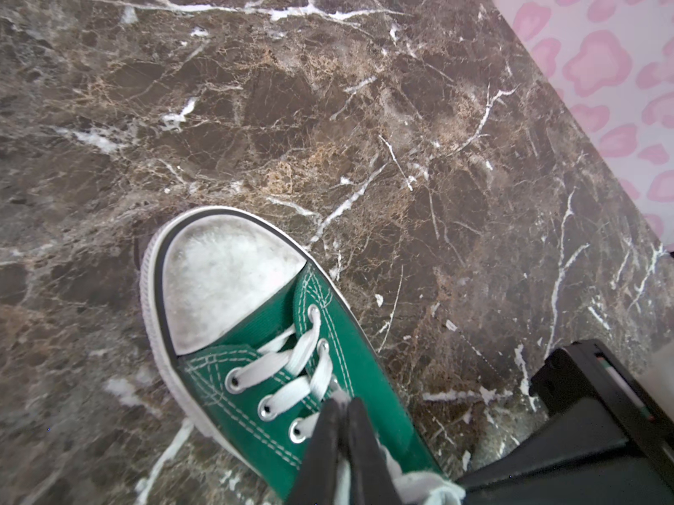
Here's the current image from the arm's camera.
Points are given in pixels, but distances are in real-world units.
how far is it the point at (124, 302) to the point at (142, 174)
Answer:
approx. 2.7 in
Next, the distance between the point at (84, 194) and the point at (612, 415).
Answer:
approx. 11.0 in
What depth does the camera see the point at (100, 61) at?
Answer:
approx. 6.8 in
